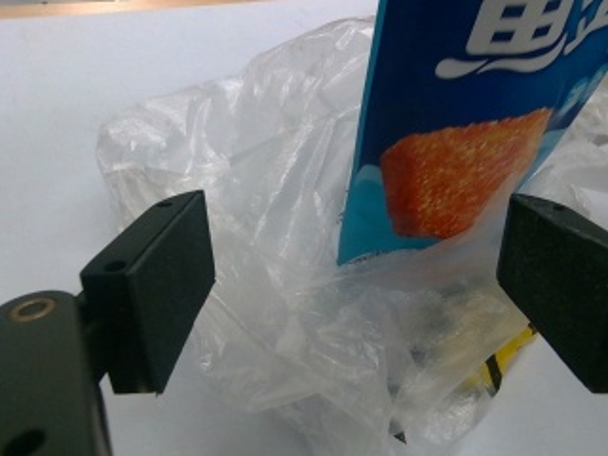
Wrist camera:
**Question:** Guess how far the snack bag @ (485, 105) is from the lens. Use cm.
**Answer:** 15.1 cm

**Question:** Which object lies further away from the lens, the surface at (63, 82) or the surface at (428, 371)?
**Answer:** the surface at (63, 82)

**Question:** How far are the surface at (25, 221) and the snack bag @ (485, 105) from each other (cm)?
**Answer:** 23.5 cm

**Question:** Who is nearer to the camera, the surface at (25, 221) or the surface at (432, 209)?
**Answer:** the surface at (432, 209)

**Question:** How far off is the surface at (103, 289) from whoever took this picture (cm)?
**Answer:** 7.2 cm

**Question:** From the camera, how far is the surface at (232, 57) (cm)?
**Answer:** 36.1 cm

